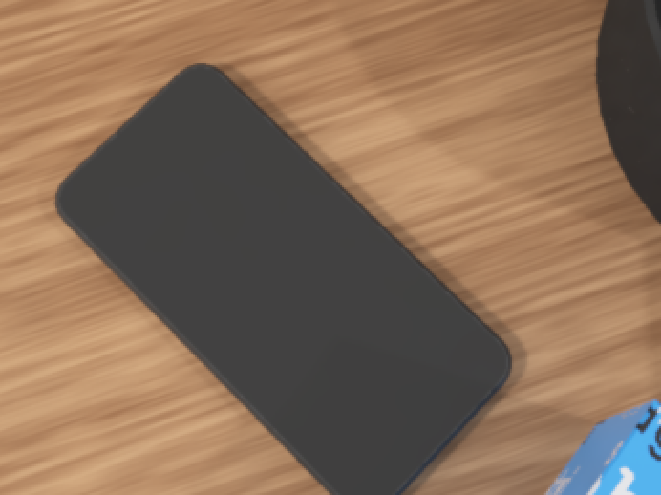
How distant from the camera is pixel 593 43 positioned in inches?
18.55

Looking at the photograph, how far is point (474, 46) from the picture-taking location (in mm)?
472

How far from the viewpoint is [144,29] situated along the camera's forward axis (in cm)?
47.7

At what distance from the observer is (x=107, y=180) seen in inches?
18.03

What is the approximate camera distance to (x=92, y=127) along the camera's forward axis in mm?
470

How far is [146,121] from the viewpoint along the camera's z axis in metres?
0.462

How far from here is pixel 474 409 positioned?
439 mm

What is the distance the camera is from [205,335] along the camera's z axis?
1.465ft

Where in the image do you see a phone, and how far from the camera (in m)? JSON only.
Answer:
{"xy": [285, 287], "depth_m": 0.449}
